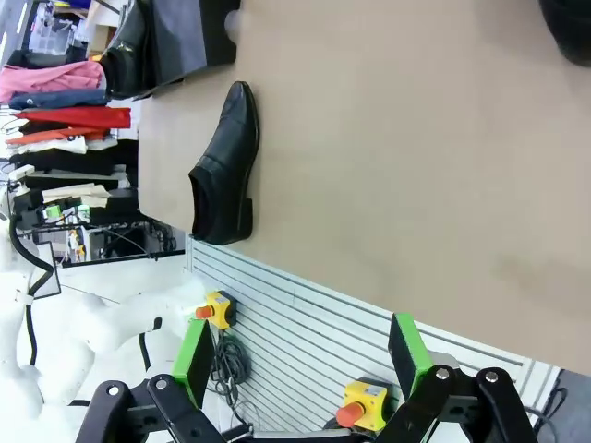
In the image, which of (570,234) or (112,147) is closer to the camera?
(570,234)

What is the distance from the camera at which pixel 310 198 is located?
0.467m

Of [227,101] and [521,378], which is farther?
[227,101]

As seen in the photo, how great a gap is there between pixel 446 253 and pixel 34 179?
2050 mm

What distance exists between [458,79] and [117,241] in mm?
3544

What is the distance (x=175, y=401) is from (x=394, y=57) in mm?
392

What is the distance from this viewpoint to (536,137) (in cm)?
25.0

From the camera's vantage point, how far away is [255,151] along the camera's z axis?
21.00 inches

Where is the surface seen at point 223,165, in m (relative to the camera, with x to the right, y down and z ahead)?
(-0.111, -0.093, 0.500)

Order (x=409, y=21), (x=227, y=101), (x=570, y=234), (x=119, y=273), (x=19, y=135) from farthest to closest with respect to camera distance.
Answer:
1. (x=19, y=135)
2. (x=119, y=273)
3. (x=227, y=101)
4. (x=409, y=21)
5. (x=570, y=234)

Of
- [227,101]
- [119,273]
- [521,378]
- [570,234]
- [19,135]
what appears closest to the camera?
[570,234]

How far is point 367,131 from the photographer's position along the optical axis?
1.270ft

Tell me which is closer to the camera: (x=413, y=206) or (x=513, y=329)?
(x=513, y=329)

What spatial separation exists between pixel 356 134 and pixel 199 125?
0.408 metres

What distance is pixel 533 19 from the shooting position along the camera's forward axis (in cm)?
22.5

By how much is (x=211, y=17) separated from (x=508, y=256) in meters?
0.587

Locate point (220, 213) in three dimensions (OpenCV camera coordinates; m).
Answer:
(-0.117, -0.019, 0.506)

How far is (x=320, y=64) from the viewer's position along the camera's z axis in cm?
42.7

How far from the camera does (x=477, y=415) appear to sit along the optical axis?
0.282 feet

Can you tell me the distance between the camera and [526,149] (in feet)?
0.849

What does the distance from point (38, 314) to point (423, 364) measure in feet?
4.043

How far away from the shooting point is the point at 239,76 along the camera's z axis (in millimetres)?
561

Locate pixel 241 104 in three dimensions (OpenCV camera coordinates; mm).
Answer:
(-88, -194, 507)
